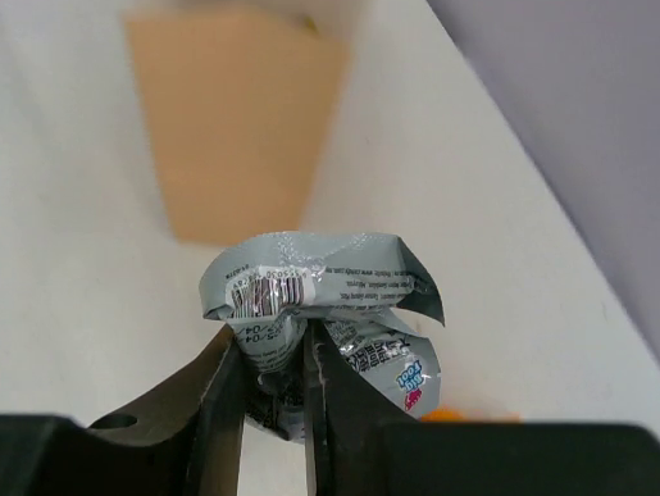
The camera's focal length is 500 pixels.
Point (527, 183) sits 58 cm from the camera.
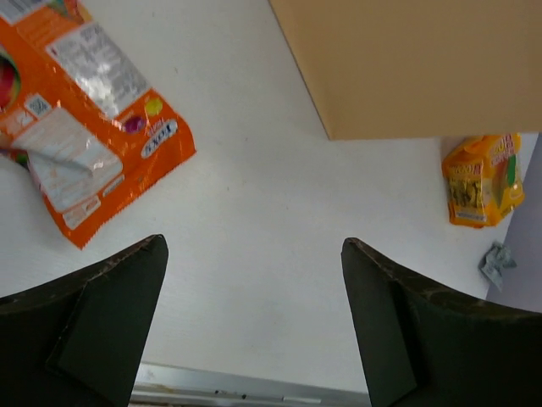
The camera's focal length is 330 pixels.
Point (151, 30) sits 29 cm from the camera.
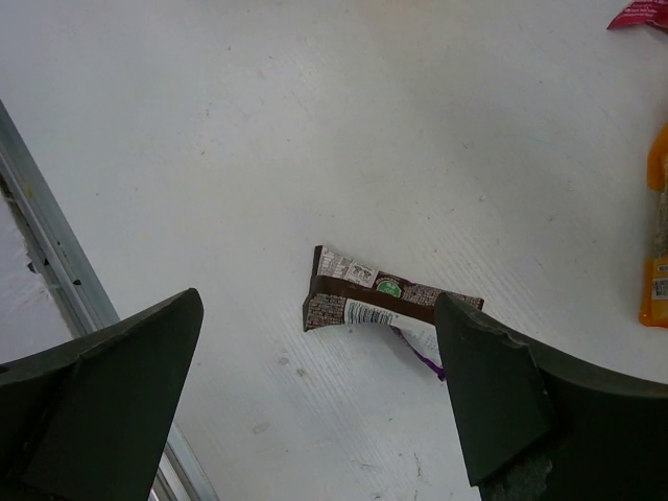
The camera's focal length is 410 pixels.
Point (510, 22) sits 29 cm from the camera.
